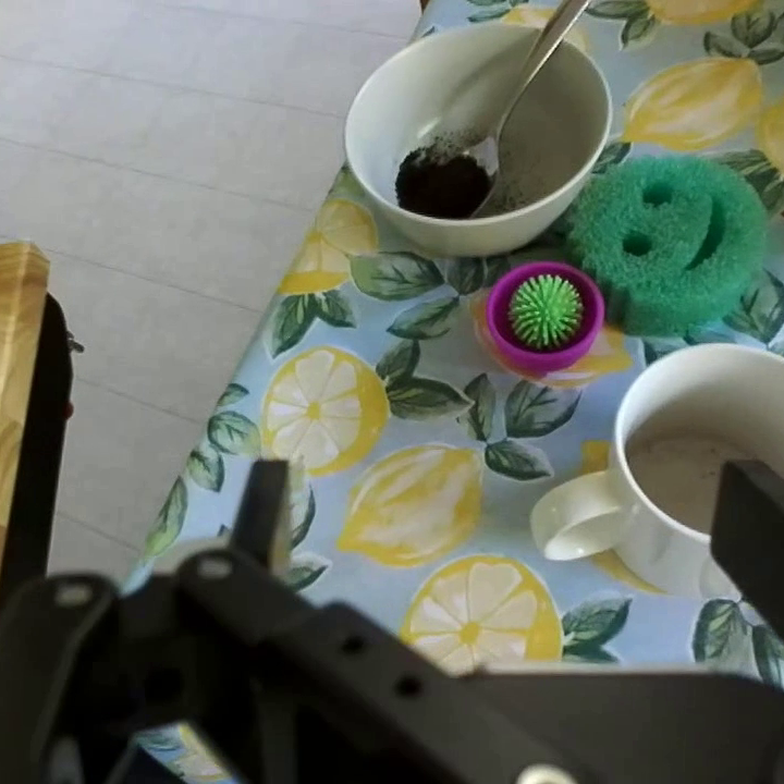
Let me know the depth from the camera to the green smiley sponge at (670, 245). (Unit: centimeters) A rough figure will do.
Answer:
41 centimeters
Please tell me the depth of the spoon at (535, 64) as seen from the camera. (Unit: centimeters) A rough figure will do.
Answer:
45 centimeters
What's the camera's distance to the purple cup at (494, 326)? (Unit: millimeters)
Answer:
422 millimeters
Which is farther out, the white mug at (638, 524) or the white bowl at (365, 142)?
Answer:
the white bowl
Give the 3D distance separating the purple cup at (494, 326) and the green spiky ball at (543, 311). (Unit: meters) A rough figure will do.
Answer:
0.03 meters
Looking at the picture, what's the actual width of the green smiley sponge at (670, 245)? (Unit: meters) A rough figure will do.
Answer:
0.09 meters
